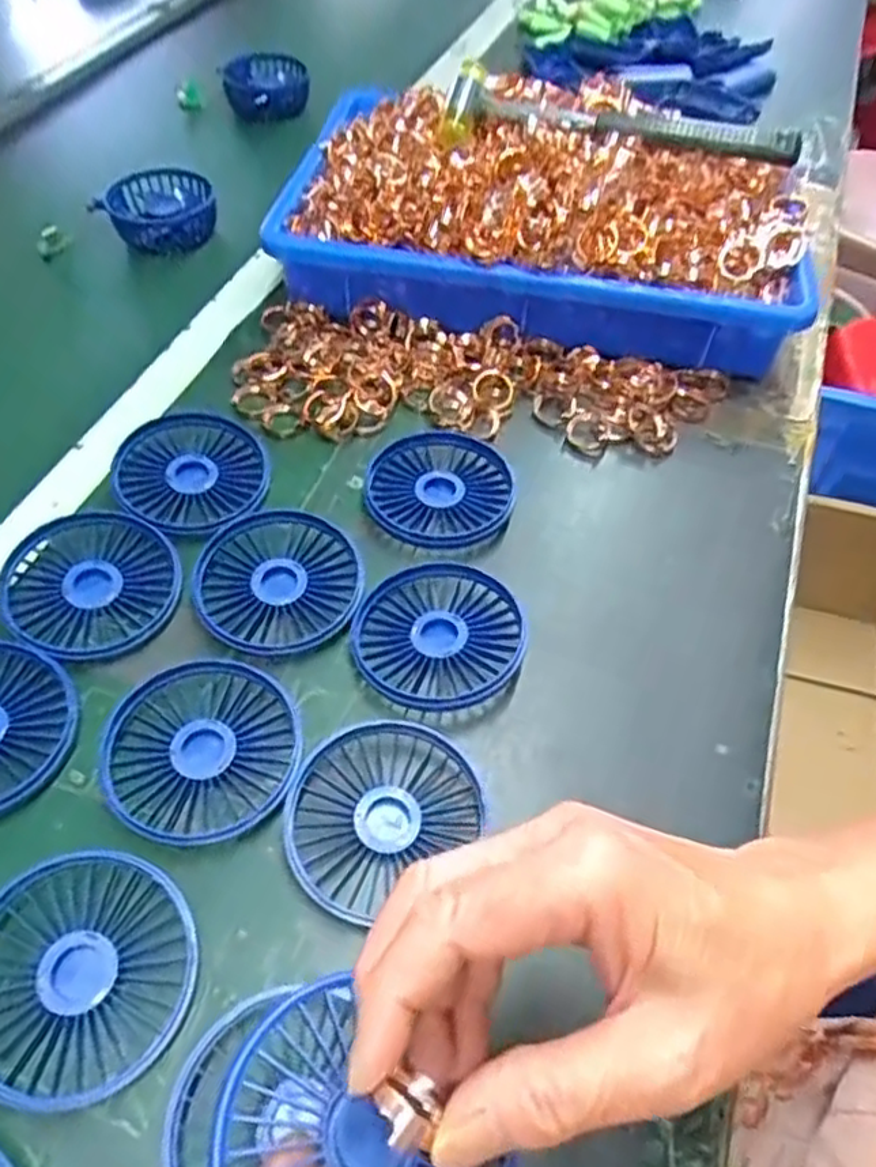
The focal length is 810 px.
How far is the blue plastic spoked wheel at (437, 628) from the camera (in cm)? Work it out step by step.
Edges: (350, 637), (525, 637)
Real span ≈ 9.0 cm
Apparent span = 525 - 350 = 175 px
Depth = focal length × real span / apparent span = 810 × 9.0 / 175 = 41.7 cm
